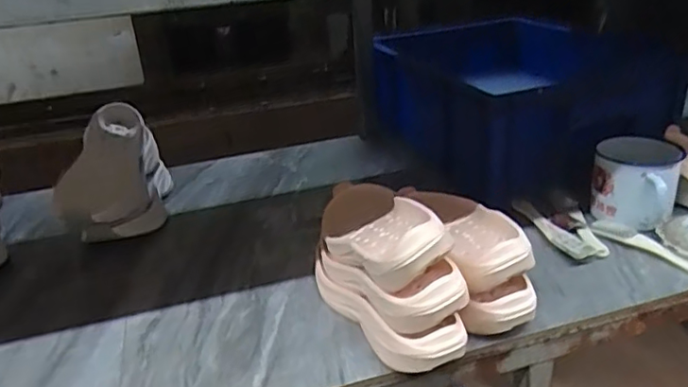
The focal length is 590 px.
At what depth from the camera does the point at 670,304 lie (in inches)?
24.91

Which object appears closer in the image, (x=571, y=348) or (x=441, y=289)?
(x=441, y=289)

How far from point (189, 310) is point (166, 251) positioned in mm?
167

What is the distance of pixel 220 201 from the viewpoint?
0.953 metres

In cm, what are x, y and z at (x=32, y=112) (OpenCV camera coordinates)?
(-109.7, -28.6, 206.2)

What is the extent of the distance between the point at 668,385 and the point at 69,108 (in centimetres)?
194.9

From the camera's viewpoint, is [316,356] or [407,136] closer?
[316,356]

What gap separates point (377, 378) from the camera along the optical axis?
0.554 meters

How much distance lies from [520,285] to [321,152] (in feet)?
1.814

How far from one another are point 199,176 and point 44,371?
1.575 feet

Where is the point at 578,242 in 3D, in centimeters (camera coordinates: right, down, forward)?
(28.5, 6.0, 71.0)

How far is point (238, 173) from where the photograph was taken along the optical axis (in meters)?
1.036

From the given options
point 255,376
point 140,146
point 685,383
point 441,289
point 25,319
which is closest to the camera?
point 441,289

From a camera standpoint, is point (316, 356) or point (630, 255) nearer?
point (316, 356)

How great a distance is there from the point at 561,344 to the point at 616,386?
0.703 metres

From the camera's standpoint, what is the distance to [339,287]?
0.631m

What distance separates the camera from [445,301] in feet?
1.669

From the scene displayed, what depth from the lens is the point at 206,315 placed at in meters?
0.663

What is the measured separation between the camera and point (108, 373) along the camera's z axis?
1.956ft

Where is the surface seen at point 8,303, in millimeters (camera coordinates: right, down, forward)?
(-428, 140, 750)

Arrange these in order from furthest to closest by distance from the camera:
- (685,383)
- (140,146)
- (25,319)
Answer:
1. (685,383)
2. (140,146)
3. (25,319)

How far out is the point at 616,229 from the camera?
736 mm

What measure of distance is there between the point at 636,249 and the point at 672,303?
92 mm
